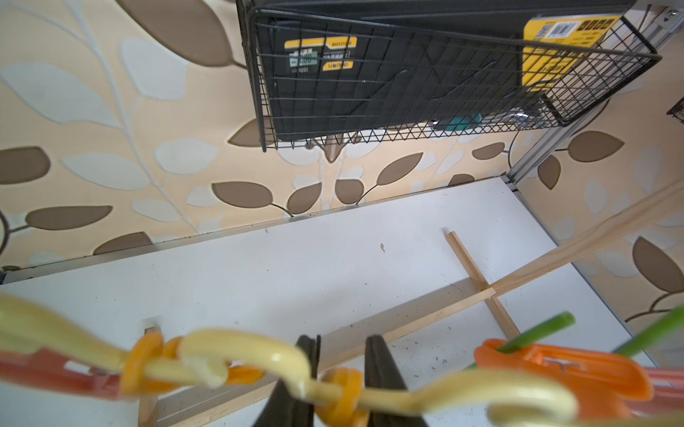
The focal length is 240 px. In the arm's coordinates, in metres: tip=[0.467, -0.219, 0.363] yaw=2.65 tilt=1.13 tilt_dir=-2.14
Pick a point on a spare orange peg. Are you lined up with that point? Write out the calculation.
Spare orange peg: pixel (351, 413)
Going straight down, the gripper lands at: (306, 392)
Offset right in the picture ~ 0.000 m
Offset up in the picture ~ -0.018 m
Picture right, in the arm's axes = (cos(yaw), sin(yaw)) = (cos(2.65), sin(2.65)) = (-0.882, 0.472)
Picture up, in the arm's axes = (-sin(yaw), cos(yaw)) = (-0.472, -0.882)
Move = offset right * picture right + offset up * picture up = 0.000 * (-0.882, 0.472) + (-0.018) * (-0.472, -0.882) = (0.008, 0.016) m
Goal = tip + move = (0.467, -0.219) + (0.008, 0.016) = (0.475, -0.203) m
Length of the move = sqrt(0.008**2 + 0.016**2) = 0.018 m
Lined up (within 0.02 m)? 0.018 < 0.02, so yes
